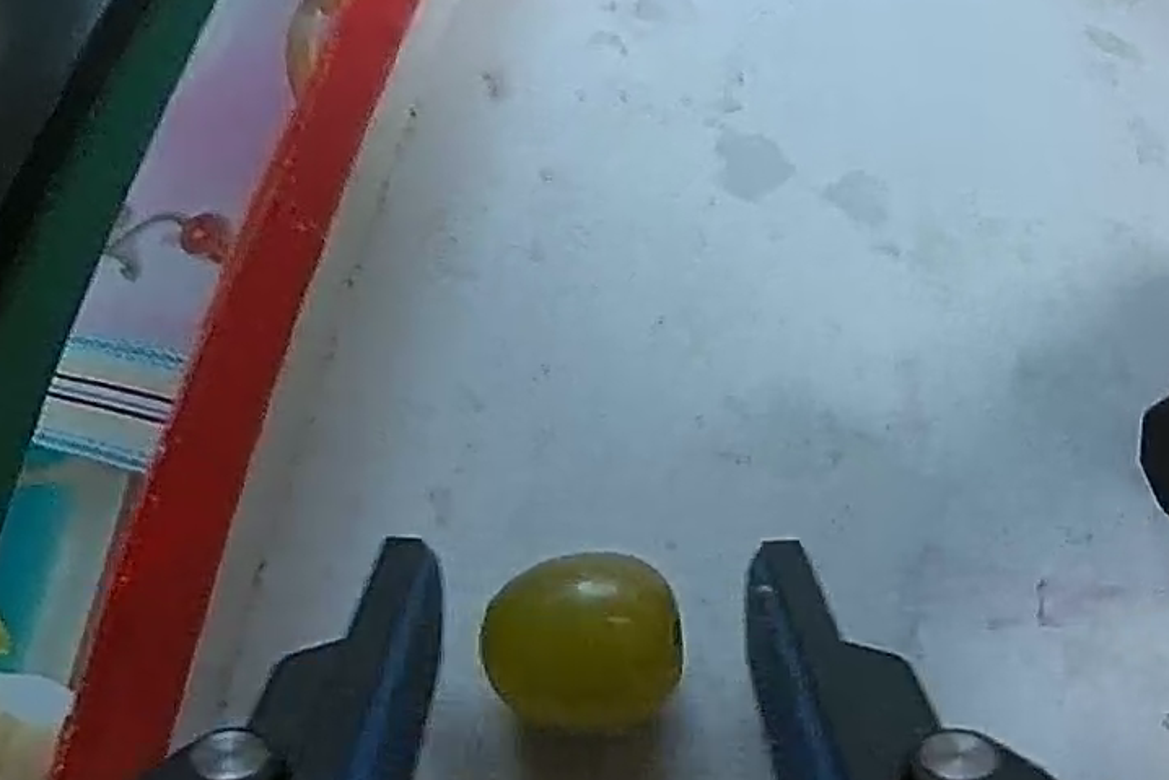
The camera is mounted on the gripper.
Operator: Would the gripper, opening to 1.2 cm, be too small for the yellow-green fruit @ (582,642)? Return a boolean.
Robot: True
Operator: in the photo, does the yellow-green fruit @ (582,642) have to go down or up to get to the red-rimmed white tray @ (808,105)?
Robot: Up
Operator: camera-relative depth of the yellow-green fruit @ (582,642) versus the red-rimmed white tray @ (808,105): closer or farther?
Robot: Closer
Operator: Getting the yellow-green fruit @ (582,642) to the red-rimmed white tray @ (808,105) means moving it which way on screen, right or left?
Robot: Right
